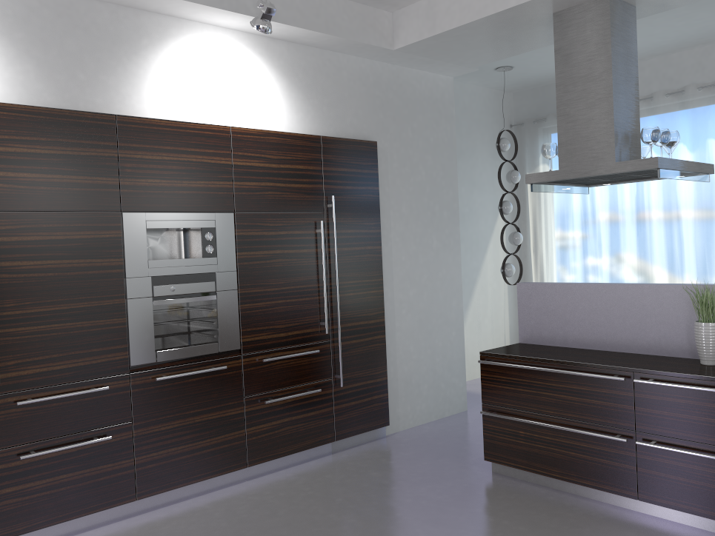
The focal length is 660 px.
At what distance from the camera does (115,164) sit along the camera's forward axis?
4042 millimetres

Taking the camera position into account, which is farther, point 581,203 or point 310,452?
point 581,203

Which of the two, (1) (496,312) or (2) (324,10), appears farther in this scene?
(1) (496,312)

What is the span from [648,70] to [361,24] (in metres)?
3.68

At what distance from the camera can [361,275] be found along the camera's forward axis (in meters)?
5.37

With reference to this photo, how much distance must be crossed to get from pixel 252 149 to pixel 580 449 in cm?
296

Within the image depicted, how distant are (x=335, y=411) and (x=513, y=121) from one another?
486 centimetres

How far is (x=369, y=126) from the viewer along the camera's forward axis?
5.52 meters

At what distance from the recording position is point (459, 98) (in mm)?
7637

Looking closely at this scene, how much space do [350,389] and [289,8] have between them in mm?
2907

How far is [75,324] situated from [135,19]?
196 centimetres

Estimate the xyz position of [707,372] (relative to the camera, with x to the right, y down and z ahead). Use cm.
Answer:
(190, 56, 354)

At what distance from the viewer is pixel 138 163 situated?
414cm

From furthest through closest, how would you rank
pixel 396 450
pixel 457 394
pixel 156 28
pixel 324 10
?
pixel 457 394 → pixel 396 450 → pixel 324 10 → pixel 156 28

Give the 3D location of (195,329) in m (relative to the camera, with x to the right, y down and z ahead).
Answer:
(-1.08, 0.41, 4.39)

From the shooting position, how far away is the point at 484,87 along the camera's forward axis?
795 centimetres

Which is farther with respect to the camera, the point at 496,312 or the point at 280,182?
the point at 496,312

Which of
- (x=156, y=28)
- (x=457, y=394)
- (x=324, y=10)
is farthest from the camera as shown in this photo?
(x=457, y=394)

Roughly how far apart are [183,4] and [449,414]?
4149mm

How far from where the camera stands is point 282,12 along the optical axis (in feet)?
15.0

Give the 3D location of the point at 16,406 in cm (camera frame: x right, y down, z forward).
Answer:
(-189, 77, 367)

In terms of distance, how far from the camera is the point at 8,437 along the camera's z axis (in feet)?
11.9

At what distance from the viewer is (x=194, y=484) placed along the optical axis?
443cm
